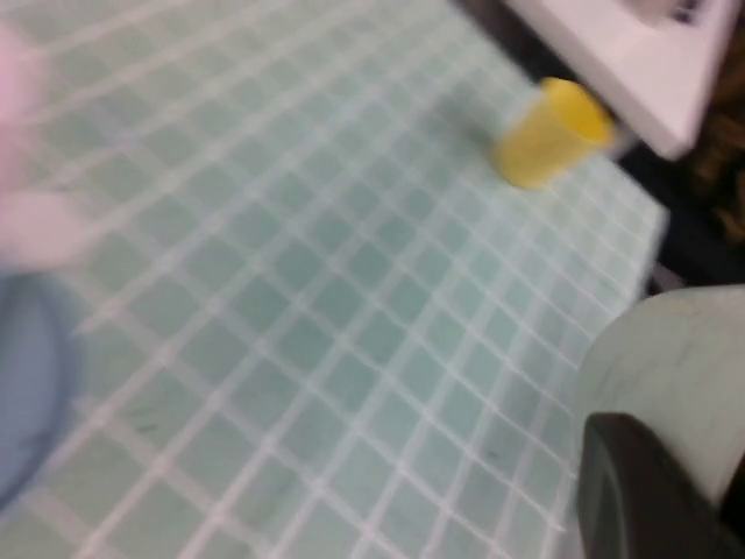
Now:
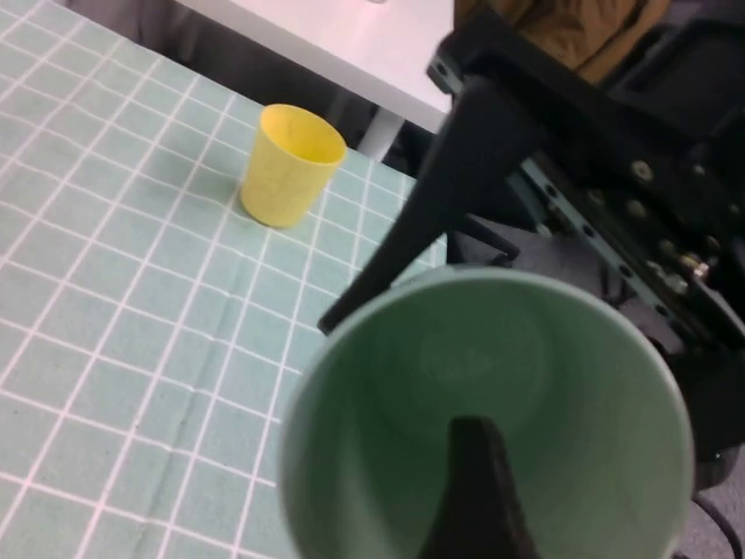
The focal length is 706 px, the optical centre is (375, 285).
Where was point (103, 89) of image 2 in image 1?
[411, 26]
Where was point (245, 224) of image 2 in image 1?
[490, 173]
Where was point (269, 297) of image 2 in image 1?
[497, 240]
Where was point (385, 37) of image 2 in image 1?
[648, 58]
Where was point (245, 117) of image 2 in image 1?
[512, 84]
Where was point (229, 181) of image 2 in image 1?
[487, 134]
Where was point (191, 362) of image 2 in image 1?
[428, 265]
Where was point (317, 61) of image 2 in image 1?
[581, 59]
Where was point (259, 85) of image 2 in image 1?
hidden
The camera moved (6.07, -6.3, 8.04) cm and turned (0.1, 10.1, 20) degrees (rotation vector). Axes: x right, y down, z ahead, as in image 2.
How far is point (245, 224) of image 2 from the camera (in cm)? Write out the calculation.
In image 1: (490, 173)
Lens distortion: small
With the camera's turn undone = (490, 173) rotated by (-0.1, -10.1, -20) degrees = (323, 164)
Disparity in x = 323 - 245 = 78 px
Pixels from centre = 323 - 375 = -52 px
Depth = (focal length * move right - pixels from centre * move ahead) / disparity = (706 * 6.07 - (-52) * 8.04) / 78 = (4285.42 - (-418.08)) / 78 = 4703.5 / 78 = 60.3 cm
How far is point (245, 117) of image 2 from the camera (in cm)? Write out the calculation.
In image 1: (512, 84)
Lens distortion: small
With the camera's turn undone = (512, 84) rotated by (-0.1, -10.1, -20) degrees = (313, 74)
Disparity in x = 313 - 245 = 68 px
Pixels from centre = 313 - 375 = -62 px
Depth = (focal length * move right - pixels from centre * move ahead) / disparity = (706 * 6.07 - (-62) * 8.04) / 68 = (4285.42 - (-498.48)) / 68 = 4783.9 / 68 = 70.4 cm
